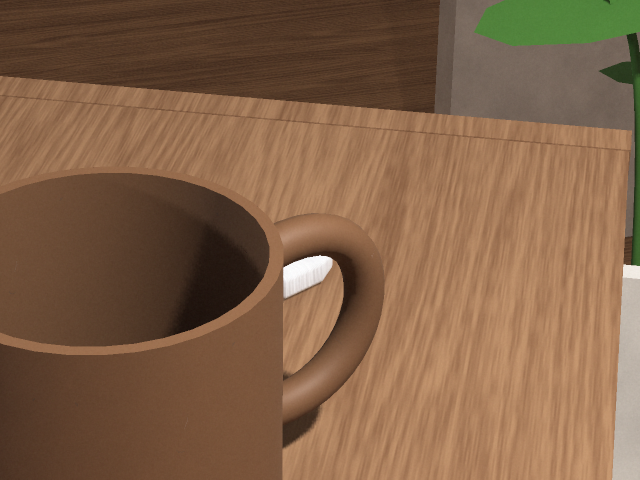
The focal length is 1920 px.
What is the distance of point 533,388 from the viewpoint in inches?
19.61

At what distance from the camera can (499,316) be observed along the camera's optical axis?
52.7 centimetres

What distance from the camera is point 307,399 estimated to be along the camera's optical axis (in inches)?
17.99

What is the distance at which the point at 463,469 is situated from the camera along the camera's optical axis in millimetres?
468

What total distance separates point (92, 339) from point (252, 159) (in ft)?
0.51

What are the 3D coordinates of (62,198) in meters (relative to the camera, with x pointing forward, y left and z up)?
(0.437, 0.059, 0.009)

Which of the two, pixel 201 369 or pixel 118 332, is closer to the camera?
pixel 201 369

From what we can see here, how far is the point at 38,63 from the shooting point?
3.31 m

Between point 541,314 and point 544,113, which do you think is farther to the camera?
point 544,113

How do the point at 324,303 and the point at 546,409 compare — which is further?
the point at 324,303

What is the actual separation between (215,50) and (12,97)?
2.75 meters

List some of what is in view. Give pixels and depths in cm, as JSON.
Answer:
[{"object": "mug", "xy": [154, 285], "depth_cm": 45.1}]

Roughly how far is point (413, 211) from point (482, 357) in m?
0.08

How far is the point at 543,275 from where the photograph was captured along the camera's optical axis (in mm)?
546

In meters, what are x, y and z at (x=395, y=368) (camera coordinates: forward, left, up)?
(0.505, -0.020, -0.034)

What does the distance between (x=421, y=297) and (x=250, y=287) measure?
0.11 metres

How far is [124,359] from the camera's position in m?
0.38

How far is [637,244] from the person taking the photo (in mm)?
809
